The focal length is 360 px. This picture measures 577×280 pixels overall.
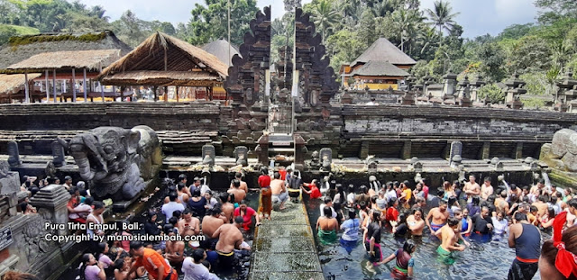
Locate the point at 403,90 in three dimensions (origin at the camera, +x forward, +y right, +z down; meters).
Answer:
(32.50, 10.40, -4.48)

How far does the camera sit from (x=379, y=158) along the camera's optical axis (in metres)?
15.2

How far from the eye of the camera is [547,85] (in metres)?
29.4

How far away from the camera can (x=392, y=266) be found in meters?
7.48

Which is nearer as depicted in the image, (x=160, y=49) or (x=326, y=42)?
(x=160, y=49)

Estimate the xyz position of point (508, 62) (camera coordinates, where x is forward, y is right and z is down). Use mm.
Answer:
(36875, 22620, -7956)

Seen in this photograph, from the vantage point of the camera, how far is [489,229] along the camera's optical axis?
8.69 metres

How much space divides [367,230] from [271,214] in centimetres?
250

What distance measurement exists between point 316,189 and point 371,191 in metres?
1.62

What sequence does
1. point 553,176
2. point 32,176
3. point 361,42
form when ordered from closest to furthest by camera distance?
point 32,176 < point 553,176 < point 361,42

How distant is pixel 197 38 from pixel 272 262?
156ft

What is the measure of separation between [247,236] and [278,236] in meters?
0.99

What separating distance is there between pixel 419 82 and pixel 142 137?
3699cm

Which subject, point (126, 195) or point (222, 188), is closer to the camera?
point (126, 195)

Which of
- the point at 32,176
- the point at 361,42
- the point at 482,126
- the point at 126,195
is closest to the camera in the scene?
the point at 126,195

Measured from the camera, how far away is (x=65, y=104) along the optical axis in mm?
14539

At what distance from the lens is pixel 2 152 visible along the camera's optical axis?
1351 centimetres

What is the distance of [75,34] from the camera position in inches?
950

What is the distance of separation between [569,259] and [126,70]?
1892cm

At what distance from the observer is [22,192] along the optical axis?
258 inches

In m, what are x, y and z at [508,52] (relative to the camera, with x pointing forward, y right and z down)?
(37.50, 22.91, -9.13)

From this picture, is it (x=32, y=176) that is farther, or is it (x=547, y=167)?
(x=547, y=167)

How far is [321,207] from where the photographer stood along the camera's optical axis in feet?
29.2
